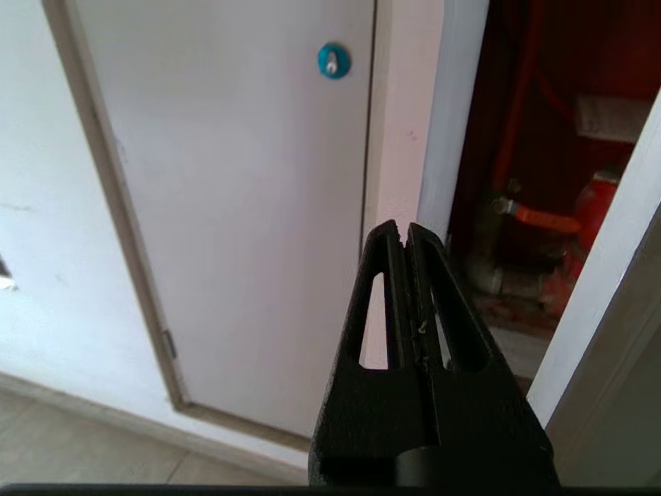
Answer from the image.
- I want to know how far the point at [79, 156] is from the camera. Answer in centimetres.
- Approx. 92.7 centimeters
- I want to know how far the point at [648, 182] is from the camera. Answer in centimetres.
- Approx. 14.0 centimeters
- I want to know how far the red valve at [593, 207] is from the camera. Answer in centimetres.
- Approx. 50.5 centimeters
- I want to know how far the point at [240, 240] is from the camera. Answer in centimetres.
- Approx. 93.9 centimeters
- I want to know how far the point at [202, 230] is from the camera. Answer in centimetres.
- Approx. 96.1 centimeters
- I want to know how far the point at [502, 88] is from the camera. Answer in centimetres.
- Approx. 53.0 centimeters
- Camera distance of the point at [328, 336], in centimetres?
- Approx. 100.1 centimeters
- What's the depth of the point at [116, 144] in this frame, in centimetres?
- Approx. 91.5 centimeters
